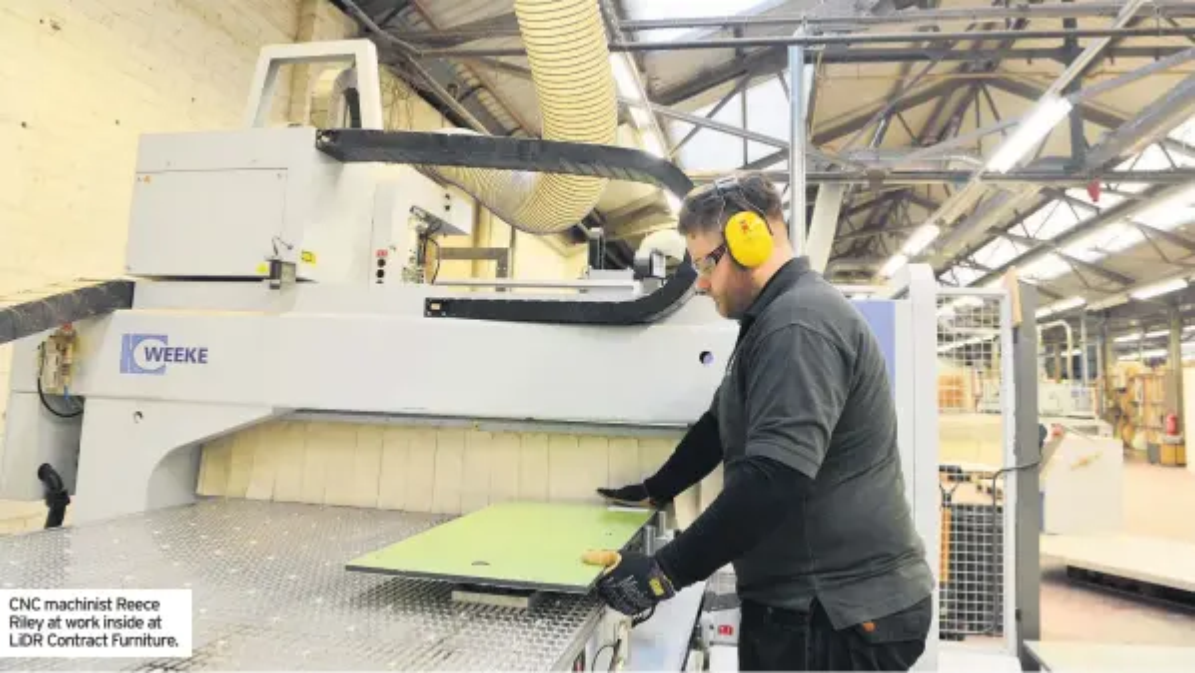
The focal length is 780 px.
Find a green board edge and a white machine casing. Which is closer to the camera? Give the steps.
Green board edge: at (510, 546), depth ~ 152.4 cm
White machine casing: at (274, 206), depth ~ 206.6 cm
Compare the depths: 152.4 < 206.6
Closer: green board edge
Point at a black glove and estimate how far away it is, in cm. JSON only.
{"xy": [634, 584], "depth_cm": 138.1}
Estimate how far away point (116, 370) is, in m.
2.086
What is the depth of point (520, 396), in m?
1.938
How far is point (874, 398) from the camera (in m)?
1.585
